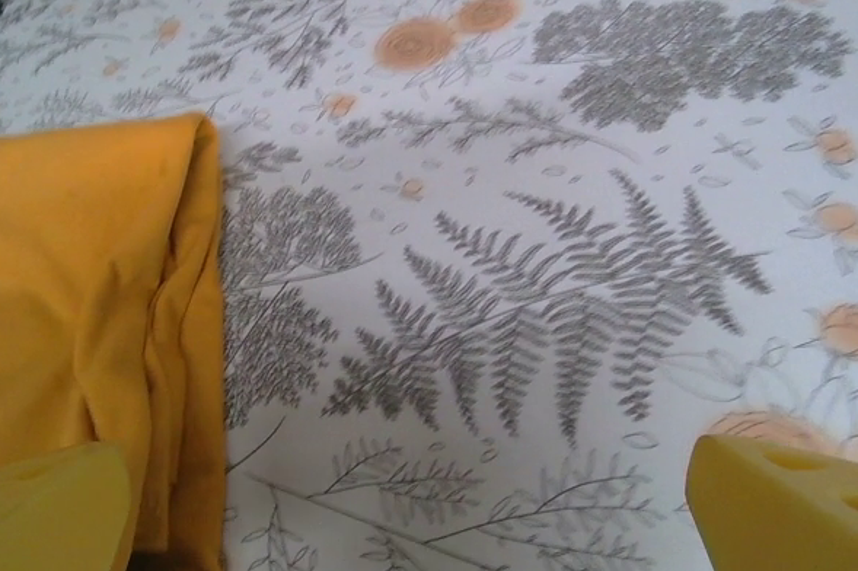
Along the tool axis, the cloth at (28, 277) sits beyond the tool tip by 5 in.
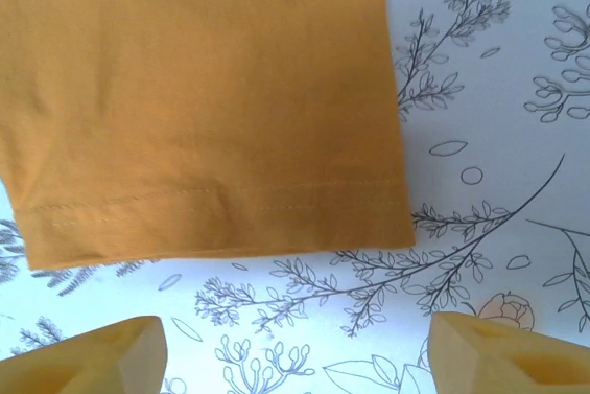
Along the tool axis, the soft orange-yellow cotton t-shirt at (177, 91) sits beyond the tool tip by 3 in.
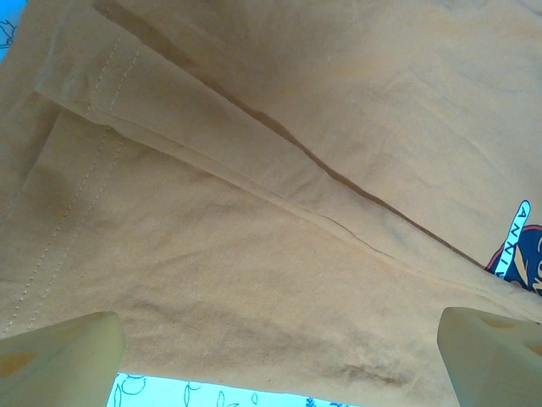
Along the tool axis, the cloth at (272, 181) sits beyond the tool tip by 3 in.
